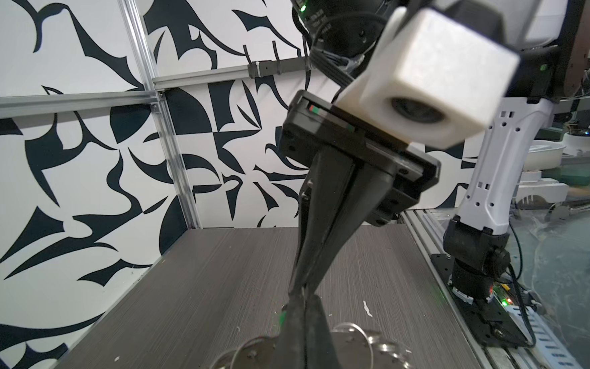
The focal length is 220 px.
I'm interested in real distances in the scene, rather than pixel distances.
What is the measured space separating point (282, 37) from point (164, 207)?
1.953 ft

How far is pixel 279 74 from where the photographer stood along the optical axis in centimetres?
62.9

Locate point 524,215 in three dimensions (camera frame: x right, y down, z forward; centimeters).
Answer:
(65.6, 8.3, 61.7)

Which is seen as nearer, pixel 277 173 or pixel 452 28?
pixel 452 28

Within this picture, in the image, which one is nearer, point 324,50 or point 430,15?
point 430,15

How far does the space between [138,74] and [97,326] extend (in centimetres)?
59.3

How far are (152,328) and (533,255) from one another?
828mm

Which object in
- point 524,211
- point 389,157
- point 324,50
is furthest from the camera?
point 524,211

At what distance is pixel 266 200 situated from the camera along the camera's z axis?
30.70 inches

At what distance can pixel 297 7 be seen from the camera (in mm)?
156

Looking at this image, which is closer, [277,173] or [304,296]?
[304,296]

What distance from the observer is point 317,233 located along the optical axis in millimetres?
120

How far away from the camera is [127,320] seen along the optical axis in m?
0.484

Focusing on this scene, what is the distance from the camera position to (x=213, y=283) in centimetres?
54.5

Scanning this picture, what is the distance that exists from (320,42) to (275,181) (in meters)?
0.597

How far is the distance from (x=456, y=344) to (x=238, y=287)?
1.390 feet

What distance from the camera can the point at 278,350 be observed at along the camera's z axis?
0.065m

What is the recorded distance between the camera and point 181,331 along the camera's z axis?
44.2cm

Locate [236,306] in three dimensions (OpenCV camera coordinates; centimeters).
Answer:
(-12.0, 23.8, 47.5)

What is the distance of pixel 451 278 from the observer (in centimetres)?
43.9

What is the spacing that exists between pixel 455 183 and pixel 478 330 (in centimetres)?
43.6

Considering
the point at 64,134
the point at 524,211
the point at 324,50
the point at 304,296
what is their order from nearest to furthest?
the point at 304,296
the point at 324,50
the point at 64,134
the point at 524,211

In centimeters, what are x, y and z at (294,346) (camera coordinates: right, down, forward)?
(0.0, 4.4, 6.6)
